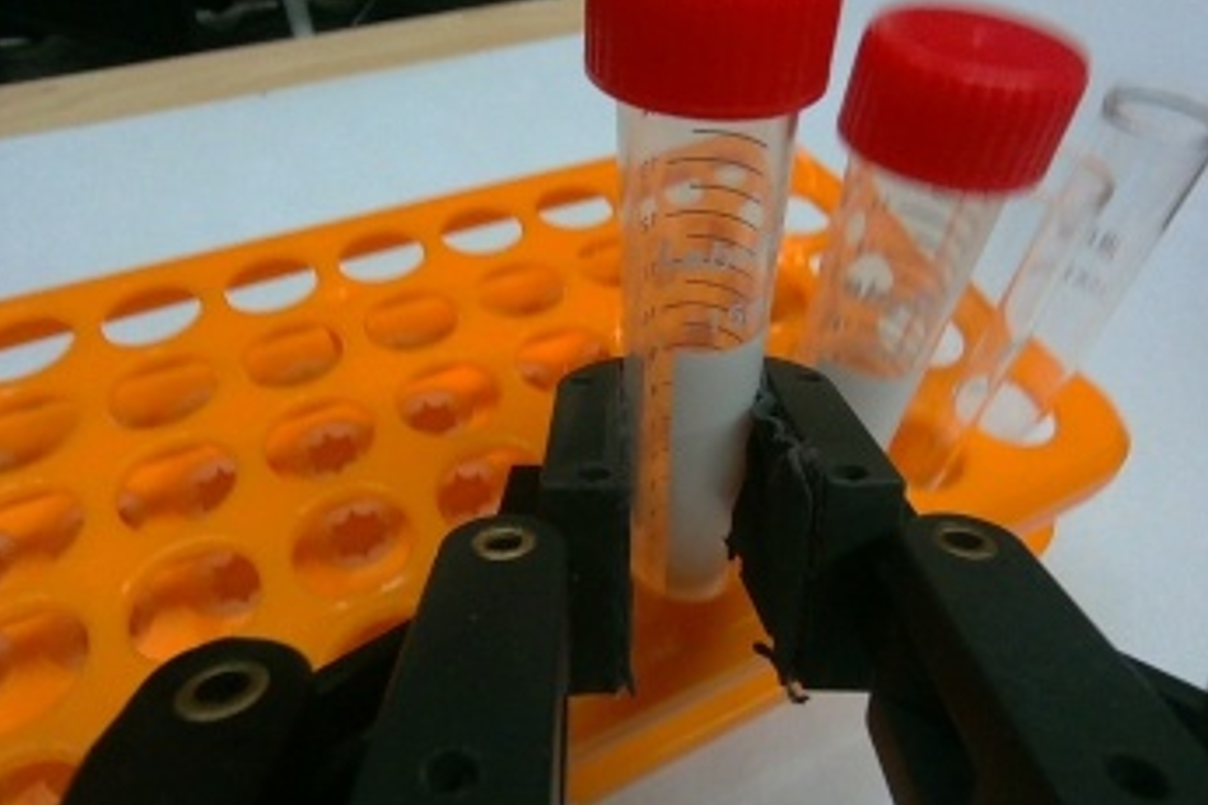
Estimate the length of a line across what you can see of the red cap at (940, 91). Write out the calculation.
Physical size ≈ 1.9 cm
Edges: (857, 69), (1067, 125)
Apparent size = √((1067 − 857)² + (125 − 69)²) = 217 px
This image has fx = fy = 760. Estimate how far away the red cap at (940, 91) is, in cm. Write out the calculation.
Depth = focal length × physical size ÷ apparent size = 760 × 1.9 ÷ 217 = 6.7 cm
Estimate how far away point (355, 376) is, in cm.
14.0
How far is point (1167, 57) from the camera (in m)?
0.364
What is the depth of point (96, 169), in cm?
26.7
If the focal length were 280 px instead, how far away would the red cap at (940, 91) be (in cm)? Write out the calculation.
Depth = focal length × physical size ÷ apparent size = 280 × 1.9 ÷ 217 = 2.5 cm
